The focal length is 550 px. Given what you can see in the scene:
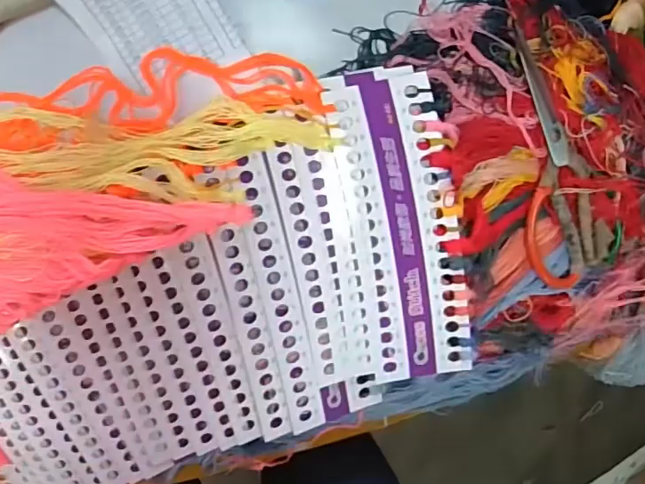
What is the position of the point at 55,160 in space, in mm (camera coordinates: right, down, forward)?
(-210, -69, 399)

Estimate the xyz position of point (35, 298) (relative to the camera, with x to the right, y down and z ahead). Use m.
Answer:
(-0.229, 0.044, 0.394)

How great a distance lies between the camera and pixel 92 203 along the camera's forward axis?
0.387 m

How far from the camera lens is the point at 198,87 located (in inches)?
16.35

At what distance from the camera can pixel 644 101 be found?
16.93 inches

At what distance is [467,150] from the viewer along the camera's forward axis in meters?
0.441

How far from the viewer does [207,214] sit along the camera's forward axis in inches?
15.87

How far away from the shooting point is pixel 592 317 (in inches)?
19.53

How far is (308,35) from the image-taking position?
429 millimetres

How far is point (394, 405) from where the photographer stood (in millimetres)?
506

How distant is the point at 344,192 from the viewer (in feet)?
1.404
